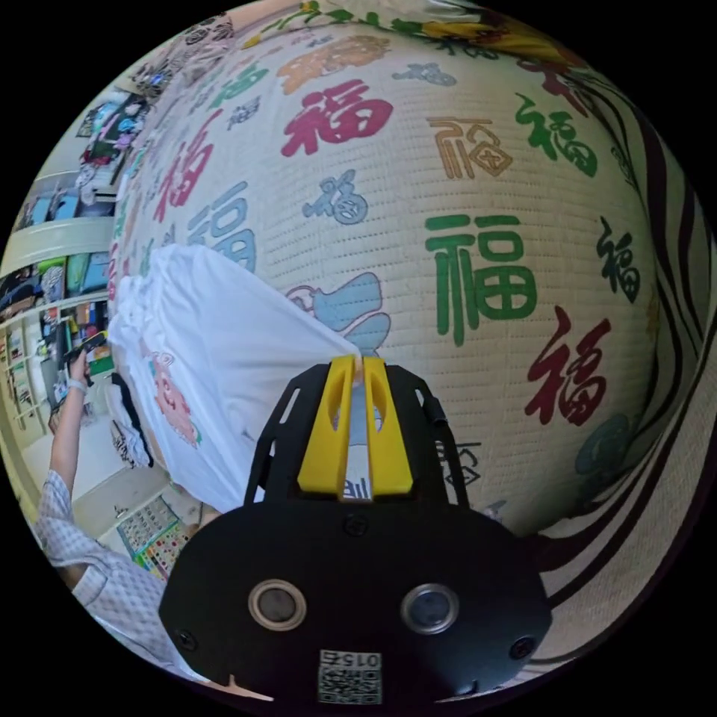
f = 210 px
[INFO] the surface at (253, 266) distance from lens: 18.1cm.
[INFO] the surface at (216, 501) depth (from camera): 39.9cm.
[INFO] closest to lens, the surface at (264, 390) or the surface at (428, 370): The surface at (428, 370).
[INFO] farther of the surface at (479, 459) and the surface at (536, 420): The surface at (479, 459).
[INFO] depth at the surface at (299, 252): 16.5cm.
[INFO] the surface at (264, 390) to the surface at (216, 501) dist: 45.6cm.
